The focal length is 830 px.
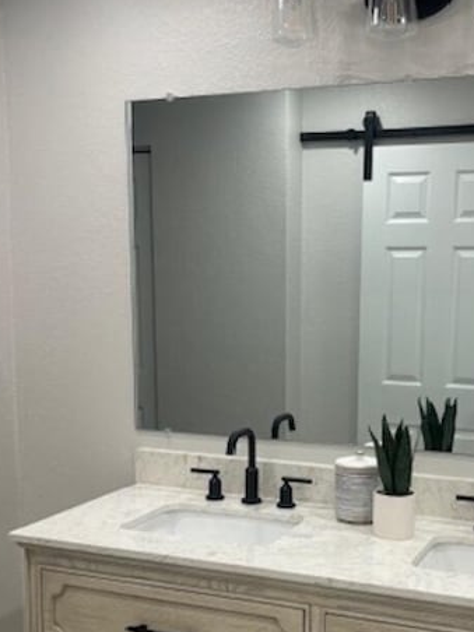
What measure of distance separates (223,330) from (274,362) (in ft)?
0.62

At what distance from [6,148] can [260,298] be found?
37.9 inches

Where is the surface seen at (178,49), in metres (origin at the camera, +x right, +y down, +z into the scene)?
(-0.16, -0.74, 2.45)

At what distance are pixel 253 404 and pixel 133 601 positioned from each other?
691 millimetres

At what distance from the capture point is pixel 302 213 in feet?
7.54

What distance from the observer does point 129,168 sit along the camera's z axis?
2518mm

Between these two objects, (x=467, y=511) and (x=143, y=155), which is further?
(x=143, y=155)

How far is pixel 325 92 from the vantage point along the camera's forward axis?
226 cm

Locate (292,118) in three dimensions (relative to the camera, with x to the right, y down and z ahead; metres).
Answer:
(0.16, -0.53, 2.31)

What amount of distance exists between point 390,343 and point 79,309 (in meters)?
0.99

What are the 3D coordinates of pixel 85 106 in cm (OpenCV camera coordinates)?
(-44, -61, 258)

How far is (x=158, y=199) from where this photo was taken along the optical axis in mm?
2489

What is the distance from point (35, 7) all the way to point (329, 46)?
3.10 ft

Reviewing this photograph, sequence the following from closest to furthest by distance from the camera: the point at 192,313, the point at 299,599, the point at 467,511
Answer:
1. the point at 299,599
2. the point at 467,511
3. the point at 192,313

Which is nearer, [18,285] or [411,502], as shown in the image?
[411,502]

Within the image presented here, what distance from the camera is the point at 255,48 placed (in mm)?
2349

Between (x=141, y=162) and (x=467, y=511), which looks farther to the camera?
(x=141, y=162)

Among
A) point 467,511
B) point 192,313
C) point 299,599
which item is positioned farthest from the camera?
point 192,313

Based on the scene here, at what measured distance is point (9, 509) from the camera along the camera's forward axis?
270 centimetres

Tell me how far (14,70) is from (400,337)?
1.46 metres

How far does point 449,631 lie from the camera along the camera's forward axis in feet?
5.21

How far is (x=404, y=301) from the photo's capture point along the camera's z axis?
2.18 metres

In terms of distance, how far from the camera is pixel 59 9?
2.61m
